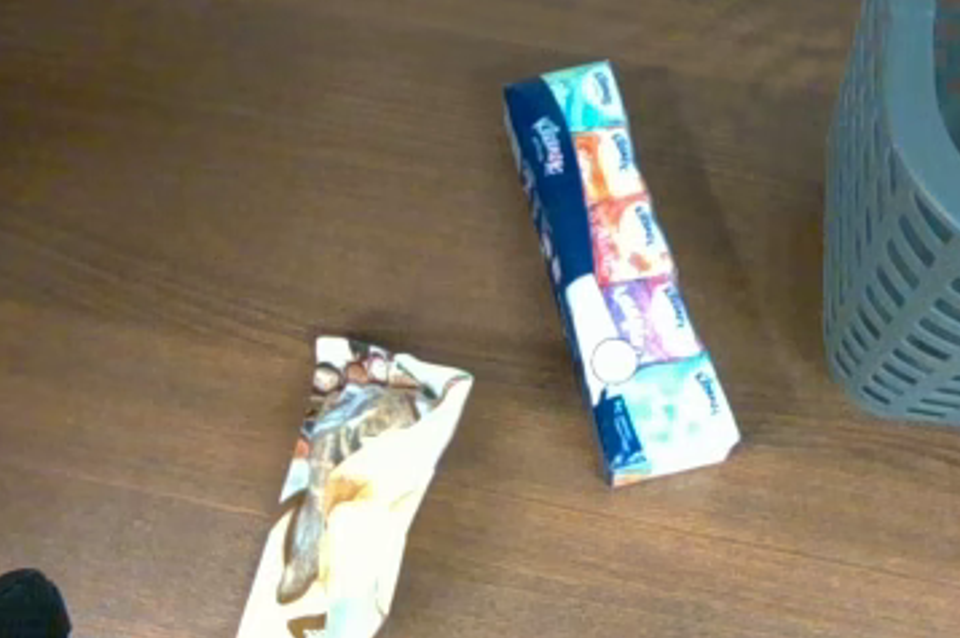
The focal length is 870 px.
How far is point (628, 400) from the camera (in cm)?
47.7
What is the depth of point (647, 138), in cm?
62.0
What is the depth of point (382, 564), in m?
0.46
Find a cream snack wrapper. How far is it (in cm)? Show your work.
Location: (387, 400)
Edge pixels: (274, 528), (399, 570)
Size in pixels = √((399 − 274)² + (570 − 528)²) = 132 px
Real size ≈ 7.5 cm
Depth = focal length × real size / size in pixels = 870 × 7.5 / 132 = 49.4 cm
